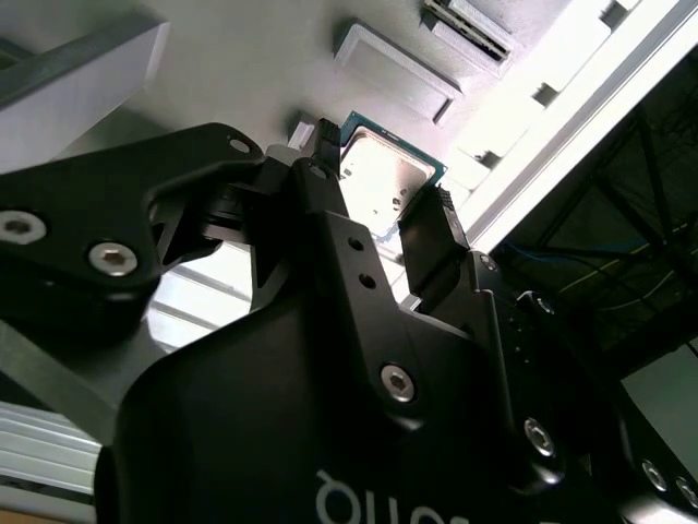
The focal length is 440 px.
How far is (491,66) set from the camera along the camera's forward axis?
0.558 ft

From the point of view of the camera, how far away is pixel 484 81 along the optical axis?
0.196m

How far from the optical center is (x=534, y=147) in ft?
0.738

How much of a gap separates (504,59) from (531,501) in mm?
157

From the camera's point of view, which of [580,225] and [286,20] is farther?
[580,225]

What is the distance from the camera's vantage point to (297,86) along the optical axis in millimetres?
200

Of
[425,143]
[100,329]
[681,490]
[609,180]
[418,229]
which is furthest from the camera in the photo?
[609,180]

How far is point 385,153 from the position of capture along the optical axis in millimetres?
146

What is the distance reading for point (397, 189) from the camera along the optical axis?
0.155 m

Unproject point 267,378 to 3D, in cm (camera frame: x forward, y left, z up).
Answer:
(6.7, 1.2, -1.8)

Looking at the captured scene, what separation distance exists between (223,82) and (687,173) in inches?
52.80

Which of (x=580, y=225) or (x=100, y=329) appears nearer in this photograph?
(x=100, y=329)

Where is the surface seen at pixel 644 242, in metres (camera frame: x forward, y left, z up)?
(1.230, -0.855, 0.051)

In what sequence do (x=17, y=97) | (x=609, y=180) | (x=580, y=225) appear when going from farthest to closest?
(x=580, y=225)
(x=609, y=180)
(x=17, y=97)

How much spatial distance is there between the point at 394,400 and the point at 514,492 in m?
0.028

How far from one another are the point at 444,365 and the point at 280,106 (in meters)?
0.160

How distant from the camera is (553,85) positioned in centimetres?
20.5

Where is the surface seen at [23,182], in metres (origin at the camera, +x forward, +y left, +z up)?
(0.069, 0.052, 0.012)

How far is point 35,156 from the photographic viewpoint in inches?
4.95

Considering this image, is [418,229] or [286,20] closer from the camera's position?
[418,229]

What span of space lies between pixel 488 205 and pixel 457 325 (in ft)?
0.508

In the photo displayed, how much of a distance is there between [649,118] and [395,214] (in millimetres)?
1179

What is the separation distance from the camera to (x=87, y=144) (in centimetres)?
21.9
